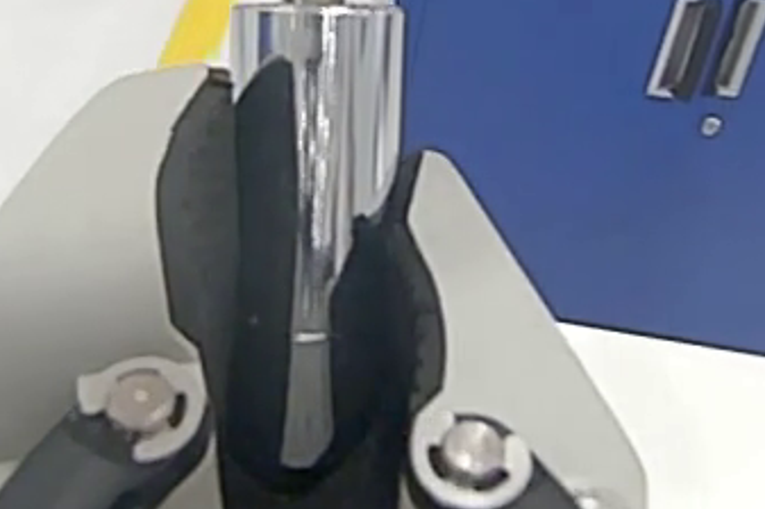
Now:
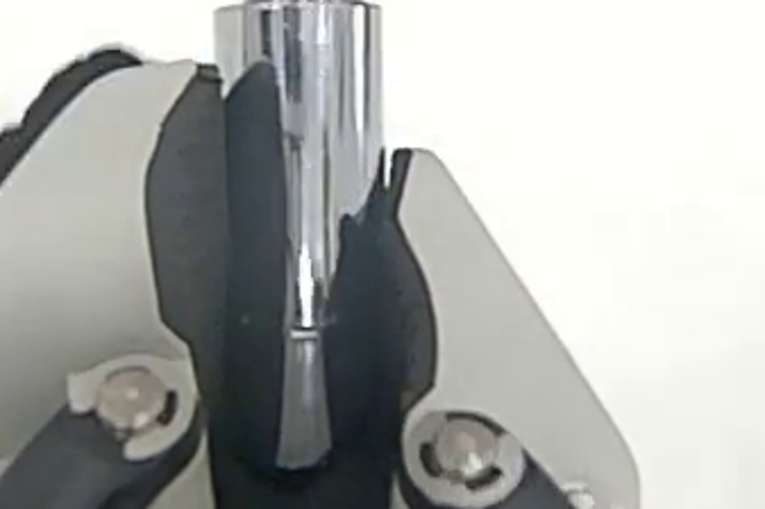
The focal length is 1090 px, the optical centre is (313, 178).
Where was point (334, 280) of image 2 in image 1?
moved
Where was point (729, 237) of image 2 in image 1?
out of view
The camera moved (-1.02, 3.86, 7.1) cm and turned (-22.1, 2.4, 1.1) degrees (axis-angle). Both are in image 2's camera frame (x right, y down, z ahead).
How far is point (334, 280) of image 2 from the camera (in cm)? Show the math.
Match in image 1: it moved, so can't triangulate
Estimated depth: about 11.0 cm
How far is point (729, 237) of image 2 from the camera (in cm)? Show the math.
Match in image 1: out of view, so can't triangulate
Estimated depth: about 36.5 cm
